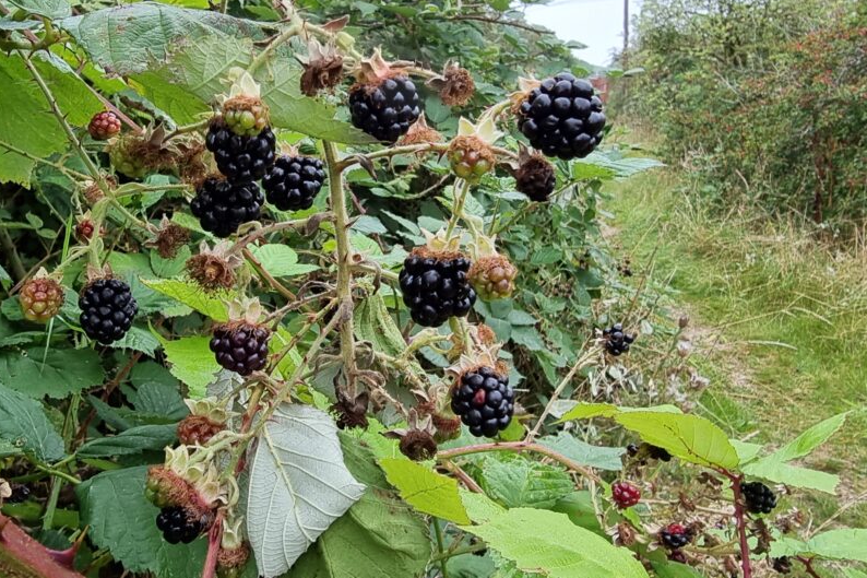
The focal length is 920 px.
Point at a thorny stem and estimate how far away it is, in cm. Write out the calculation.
Position in the image: (343, 266)
Edge pixels: (331, 142), (352, 396)
Span in the image = √((352 - 331)² + (396 - 142)²) = 255 px
Physical span ≈ 7.3 cm
Depth = focal length × physical span / span in the image = 920 × 7.3 / 255 = 26.3 cm
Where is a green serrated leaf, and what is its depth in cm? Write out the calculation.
Position in the image: (425, 490)
Edge pixels: (379, 460), (467, 518)
Span in the image = √((467 - 379)² + (518 - 460)²) = 105 px
Physical span ≈ 3.1 cm
Depth = focal length × physical span / span in the image = 920 × 3.1 / 105 = 27.2 cm
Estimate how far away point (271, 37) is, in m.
0.239
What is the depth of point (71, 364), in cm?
40.2
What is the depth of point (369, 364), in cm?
27.0
